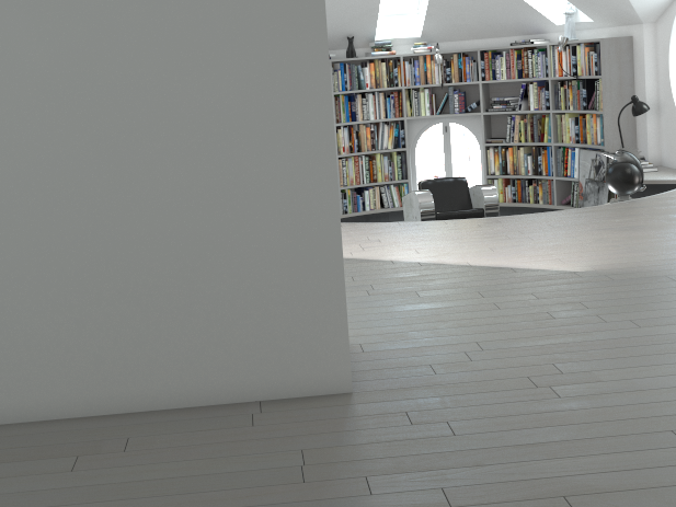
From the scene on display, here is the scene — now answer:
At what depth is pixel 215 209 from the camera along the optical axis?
3.70 metres

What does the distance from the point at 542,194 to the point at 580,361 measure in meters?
7.71

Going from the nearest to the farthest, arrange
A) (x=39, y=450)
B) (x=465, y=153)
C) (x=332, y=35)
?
(x=39, y=450)
(x=332, y=35)
(x=465, y=153)

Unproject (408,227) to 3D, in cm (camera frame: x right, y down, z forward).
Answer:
(54, -21, 755)

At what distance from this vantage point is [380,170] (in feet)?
39.3

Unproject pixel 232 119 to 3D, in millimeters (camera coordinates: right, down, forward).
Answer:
(-399, -506, 3642)

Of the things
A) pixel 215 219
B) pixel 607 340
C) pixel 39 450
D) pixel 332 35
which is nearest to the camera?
pixel 39 450

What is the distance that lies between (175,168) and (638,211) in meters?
4.85

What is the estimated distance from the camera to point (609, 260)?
5.94m

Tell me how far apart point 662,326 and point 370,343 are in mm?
1314

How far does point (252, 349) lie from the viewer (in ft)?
12.5

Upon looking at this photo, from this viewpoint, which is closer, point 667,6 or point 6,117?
point 6,117

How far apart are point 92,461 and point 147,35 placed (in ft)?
5.05

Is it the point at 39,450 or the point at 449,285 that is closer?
the point at 39,450

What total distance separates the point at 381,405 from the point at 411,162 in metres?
8.97

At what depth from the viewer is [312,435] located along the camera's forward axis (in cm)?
347

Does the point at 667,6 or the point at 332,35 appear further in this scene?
the point at 332,35

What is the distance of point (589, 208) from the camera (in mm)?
7834

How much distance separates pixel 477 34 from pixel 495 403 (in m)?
8.82

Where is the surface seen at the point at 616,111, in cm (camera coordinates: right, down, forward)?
(294, -151, 1033)

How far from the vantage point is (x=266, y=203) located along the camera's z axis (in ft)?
12.2

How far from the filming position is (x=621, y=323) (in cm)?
459

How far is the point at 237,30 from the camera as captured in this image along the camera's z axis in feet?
11.8
